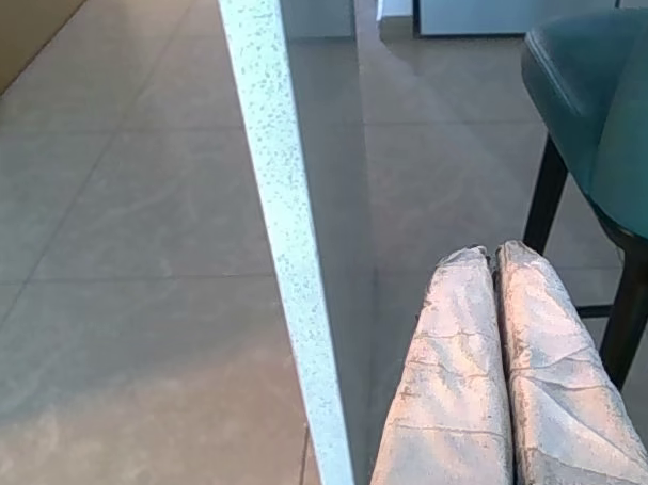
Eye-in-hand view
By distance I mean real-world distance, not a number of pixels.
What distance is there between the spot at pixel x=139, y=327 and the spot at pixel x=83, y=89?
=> 1.09 m
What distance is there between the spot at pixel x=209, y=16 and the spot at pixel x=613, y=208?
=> 2.21 m
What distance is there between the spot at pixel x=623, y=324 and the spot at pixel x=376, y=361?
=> 0.61 m
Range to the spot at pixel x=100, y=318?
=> 1.40 m
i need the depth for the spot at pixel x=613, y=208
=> 0.60 m
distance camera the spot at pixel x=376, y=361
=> 1.24 m
